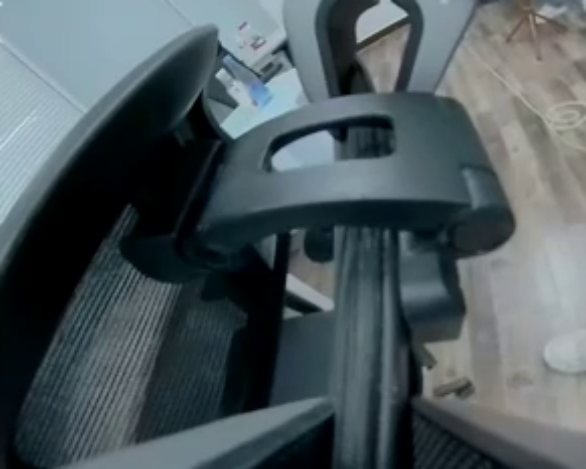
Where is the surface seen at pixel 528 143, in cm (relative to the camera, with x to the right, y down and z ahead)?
(118.0, -49.5, 124.0)

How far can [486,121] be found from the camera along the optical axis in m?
1.526

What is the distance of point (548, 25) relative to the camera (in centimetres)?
158.1

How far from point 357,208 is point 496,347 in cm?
114.5

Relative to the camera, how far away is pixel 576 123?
3.534 ft

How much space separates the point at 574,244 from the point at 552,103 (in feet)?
3.063

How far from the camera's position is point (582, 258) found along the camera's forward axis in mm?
814

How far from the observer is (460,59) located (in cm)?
207.5

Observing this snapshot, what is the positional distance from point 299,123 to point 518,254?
1.267 meters

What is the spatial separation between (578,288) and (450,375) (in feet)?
1.937

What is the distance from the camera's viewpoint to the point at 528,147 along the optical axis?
1.230 m

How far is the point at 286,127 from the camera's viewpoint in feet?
0.474

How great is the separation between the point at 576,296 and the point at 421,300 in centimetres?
117.2

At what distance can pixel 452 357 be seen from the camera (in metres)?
1.007

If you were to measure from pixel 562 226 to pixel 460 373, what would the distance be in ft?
2.422

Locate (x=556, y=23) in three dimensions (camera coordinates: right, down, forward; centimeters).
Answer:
(181.2, -161.7, 145.4)

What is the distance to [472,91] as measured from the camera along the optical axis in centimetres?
175.7

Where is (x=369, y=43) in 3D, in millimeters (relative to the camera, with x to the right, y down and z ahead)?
(885, -2463, 3465)
